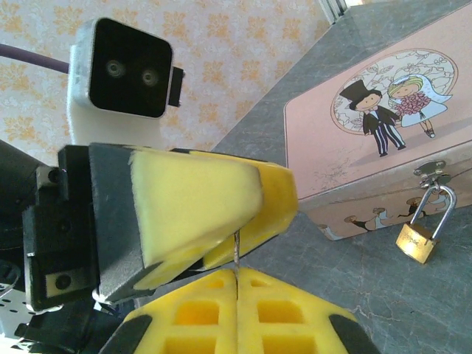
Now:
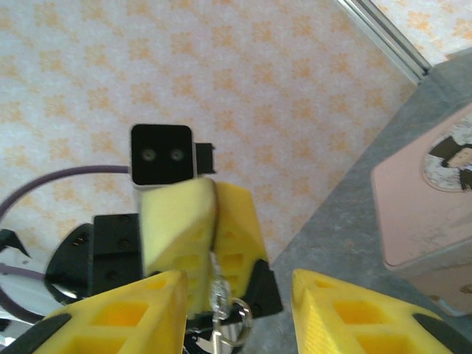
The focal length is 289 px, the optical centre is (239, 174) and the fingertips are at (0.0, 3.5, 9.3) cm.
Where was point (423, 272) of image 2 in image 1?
[320, 205]
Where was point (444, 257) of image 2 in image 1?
[340, 193]
